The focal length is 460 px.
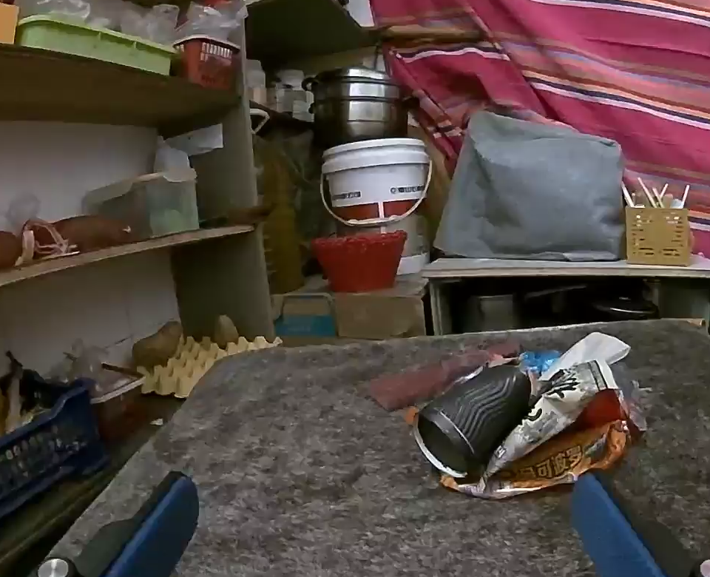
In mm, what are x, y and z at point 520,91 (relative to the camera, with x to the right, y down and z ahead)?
(480, -607, 1224)

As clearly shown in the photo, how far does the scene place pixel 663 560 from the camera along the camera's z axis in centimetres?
5.7

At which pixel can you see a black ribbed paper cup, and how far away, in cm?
(475,421), 28.6 cm

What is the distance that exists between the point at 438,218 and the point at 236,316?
64.6 cm

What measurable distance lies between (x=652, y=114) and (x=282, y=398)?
51.50 inches

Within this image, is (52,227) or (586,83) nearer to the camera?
(52,227)

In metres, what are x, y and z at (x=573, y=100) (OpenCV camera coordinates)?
(0.635, -0.582, 1.177)

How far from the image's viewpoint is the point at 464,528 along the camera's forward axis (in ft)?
0.842

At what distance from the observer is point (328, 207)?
4.199 feet

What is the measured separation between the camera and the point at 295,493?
32.0 centimetres

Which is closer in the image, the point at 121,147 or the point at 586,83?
the point at 121,147

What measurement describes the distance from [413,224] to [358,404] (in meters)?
0.832

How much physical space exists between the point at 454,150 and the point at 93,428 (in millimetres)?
1243

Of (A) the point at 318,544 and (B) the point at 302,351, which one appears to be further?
(B) the point at 302,351

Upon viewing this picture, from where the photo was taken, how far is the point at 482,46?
1.239 metres

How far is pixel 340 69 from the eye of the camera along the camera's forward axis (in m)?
1.179

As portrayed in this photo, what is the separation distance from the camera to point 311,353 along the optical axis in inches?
25.11

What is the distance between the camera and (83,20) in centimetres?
51.9
